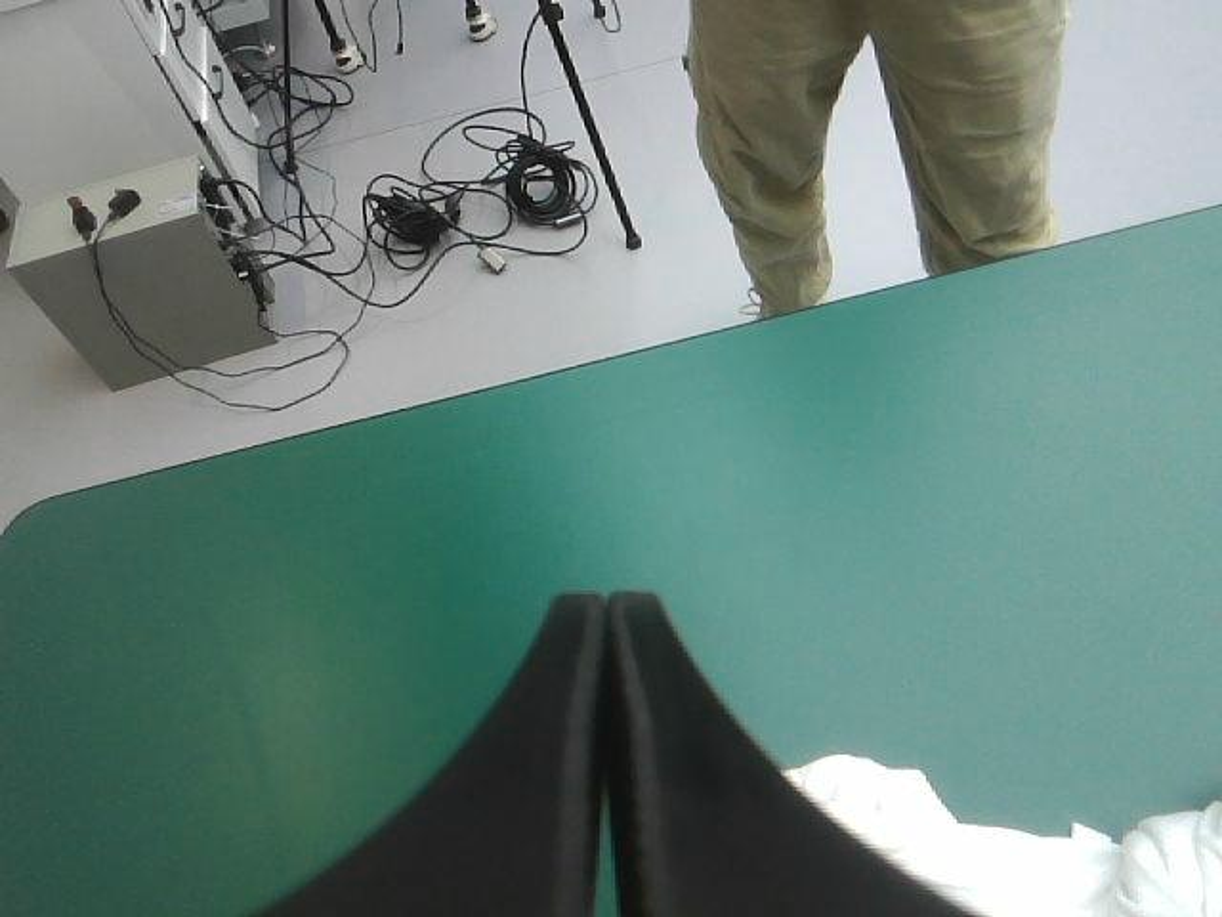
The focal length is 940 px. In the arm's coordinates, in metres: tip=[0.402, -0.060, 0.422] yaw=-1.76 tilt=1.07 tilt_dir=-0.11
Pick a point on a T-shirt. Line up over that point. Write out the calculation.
T-shirt: pixel (898, 812)
Going straight down, the gripper lands: below the picture
Gap right in the picture ≈ 0.078 m
Gap up in the picture ≈ 0.080 m
Picture right, in the arm's axes = (cos(yaw), sin(yaw)) = (cos(-1.76), sin(-1.76)) = (-0.188, -0.982)
Picture up, in the arm's axes = (-sin(yaw), cos(yaw)) = (0.982, -0.188)
Move = gap right * picture right + gap up * picture up = 0.078 * (-0.188, -0.982) + 0.080 * (0.982, -0.188) = (0.064, -0.092) m
Goal = tip + move = (0.402, -0.060) + (0.064, -0.092) = (0.466, -0.152) m
Distance to move = sqrt(0.064^2 + (-0.092)^2) = 0.112 m
Already lined up (within 0.02 m)? 0.112 >= 0.02, so no
